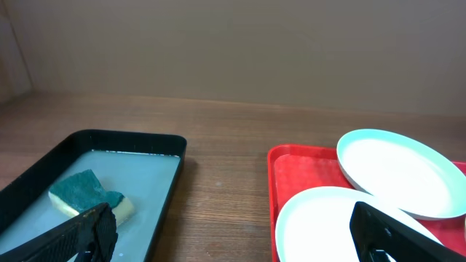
If a marble started at the sponge located at (88, 192) and rolled straight toward the right edge of the photo, would it cross the photo's centre line?
a. no
b. yes
b
Could a small rightward step, from the camera's view, help line the gripper up with the sponge located at (88, 192)?
a. no
b. yes
a
